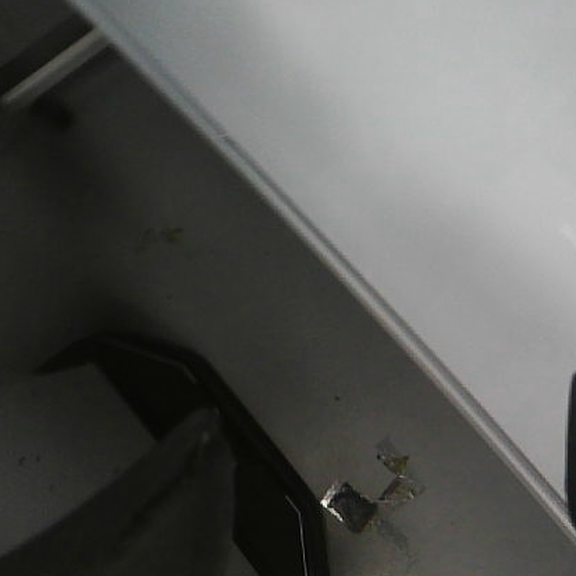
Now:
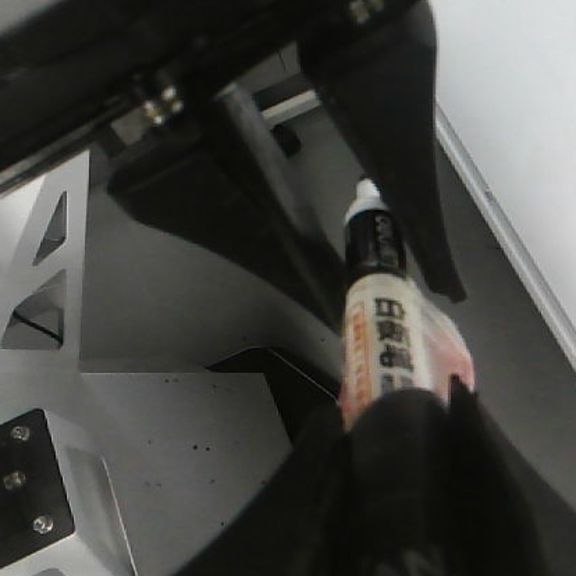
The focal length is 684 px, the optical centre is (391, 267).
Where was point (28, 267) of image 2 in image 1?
out of view
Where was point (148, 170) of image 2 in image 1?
moved
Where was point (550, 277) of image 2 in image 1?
[313, 210]
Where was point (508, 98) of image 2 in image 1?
[223, 32]
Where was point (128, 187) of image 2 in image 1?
moved
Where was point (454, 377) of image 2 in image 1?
moved
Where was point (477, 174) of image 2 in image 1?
[220, 118]
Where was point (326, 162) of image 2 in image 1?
[111, 123]
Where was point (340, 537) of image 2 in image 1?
on the gripper
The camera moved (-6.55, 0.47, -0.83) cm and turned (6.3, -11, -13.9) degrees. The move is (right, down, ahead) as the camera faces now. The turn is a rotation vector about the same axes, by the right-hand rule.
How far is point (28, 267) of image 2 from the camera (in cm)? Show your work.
Match in image 1: out of view, so can't triangulate
Depth by eye ≈ 48.7 cm
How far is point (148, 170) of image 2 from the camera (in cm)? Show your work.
Match in image 1: it moved, so can't triangulate
Depth by eye ≈ 13.8 cm
